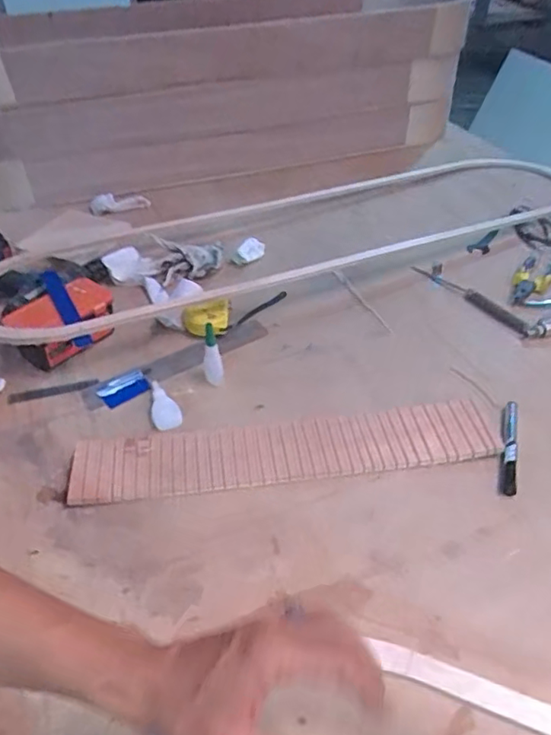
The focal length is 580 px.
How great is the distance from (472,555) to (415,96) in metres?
1.081

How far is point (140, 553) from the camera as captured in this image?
0.610 metres

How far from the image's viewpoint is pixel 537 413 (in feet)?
2.423

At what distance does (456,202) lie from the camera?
1175 mm

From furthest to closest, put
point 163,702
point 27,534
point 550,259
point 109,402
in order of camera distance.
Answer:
point 550,259
point 109,402
point 27,534
point 163,702

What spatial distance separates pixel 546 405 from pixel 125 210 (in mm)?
857

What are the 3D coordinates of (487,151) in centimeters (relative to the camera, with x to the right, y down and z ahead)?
(43.2, -44.1, 118.6)

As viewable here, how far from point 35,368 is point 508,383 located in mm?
653

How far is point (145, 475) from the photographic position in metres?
0.675

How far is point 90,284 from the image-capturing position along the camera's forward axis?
0.867 meters

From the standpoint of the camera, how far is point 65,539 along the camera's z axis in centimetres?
62.2

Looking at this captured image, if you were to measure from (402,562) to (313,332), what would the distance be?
38.9 cm

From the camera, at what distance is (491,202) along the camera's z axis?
1.165 metres

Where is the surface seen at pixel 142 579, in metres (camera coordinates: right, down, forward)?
(-0.134, 0.214, 0.588)

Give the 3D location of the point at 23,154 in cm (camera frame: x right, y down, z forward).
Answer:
(-48.8, -41.2, 112.7)

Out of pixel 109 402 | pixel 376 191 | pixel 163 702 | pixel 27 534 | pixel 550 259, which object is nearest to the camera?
pixel 163 702

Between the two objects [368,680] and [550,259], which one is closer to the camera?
[368,680]

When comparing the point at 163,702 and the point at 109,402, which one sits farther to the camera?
the point at 109,402

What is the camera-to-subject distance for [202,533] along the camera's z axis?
621 mm

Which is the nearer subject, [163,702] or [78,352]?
[163,702]

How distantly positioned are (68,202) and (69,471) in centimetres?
69.5

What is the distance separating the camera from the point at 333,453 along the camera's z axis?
68.7 cm

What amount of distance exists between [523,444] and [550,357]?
0.168 meters
